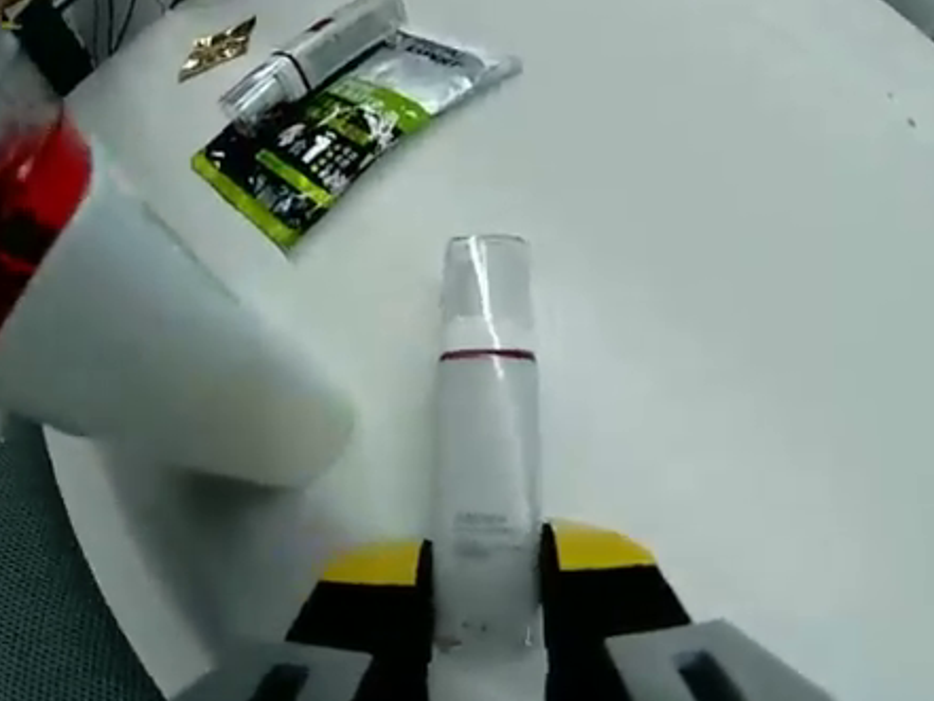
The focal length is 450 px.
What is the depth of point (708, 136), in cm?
18.9
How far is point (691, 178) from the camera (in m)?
0.178
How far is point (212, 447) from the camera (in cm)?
8.5
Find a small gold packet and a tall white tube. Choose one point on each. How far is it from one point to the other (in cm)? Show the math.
Small gold packet: at (223, 47), depth ≈ 25.2 cm
Tall white tube: at (486, 519), depth ≈ 10.3 cm
Offset across the image ≈ 34.4 cm
Depth offset = 25.2 - 10.3 = 14.9 cm
Total distance = sqrt(offset across the image^2 + depth offset^2) = sqrt(34.4^2 + 14.9^2) = 37.5 cm
